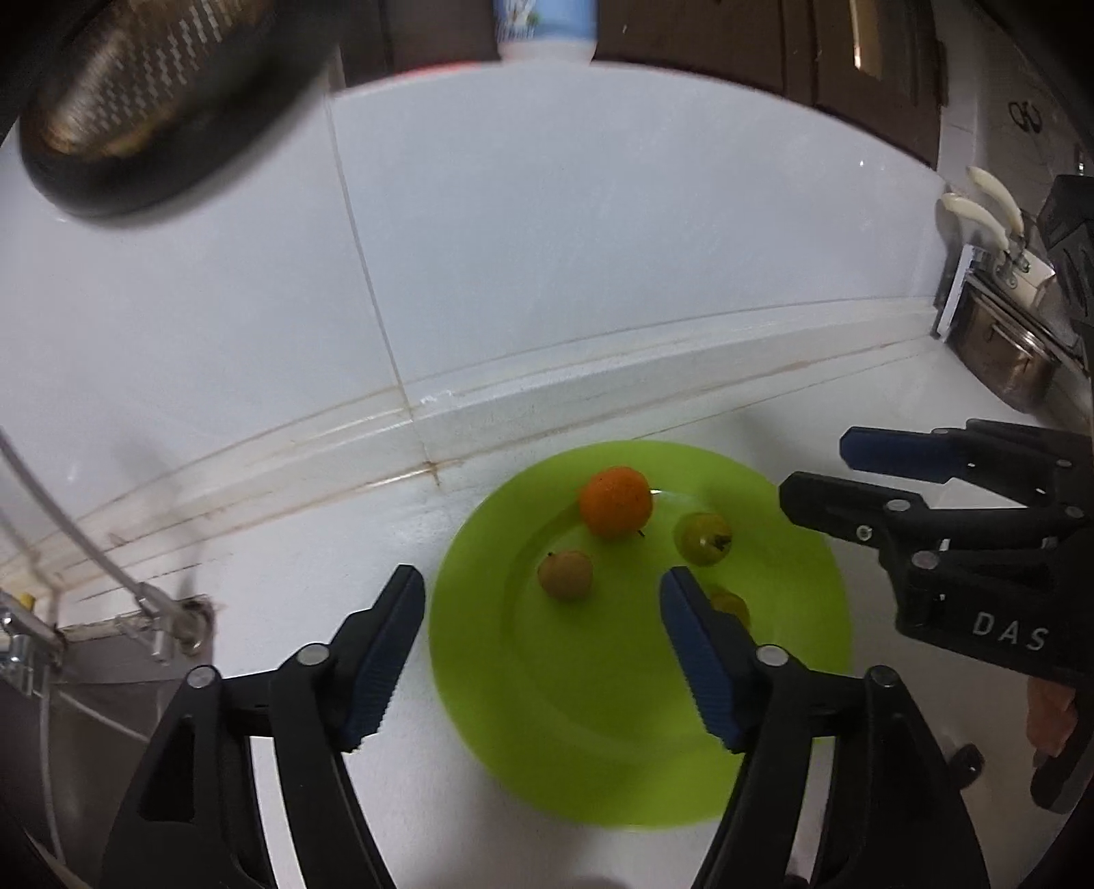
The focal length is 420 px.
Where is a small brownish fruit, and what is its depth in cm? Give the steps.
Pixel: (565, 575)
Opposite edges: (537, 576), (593, 576)
Apparent size = 593 − 537 = 56 px
Real size ≈ 2.7 cm
Depth = focal length × real size ÷ apparent size = 420 × 2.7 ÷ 56 = 20.2 cm
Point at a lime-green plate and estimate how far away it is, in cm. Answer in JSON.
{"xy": [616, 753], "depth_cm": 14.9}
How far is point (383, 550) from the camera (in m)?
0.24
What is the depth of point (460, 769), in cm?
15.4
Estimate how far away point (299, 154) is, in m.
0.14
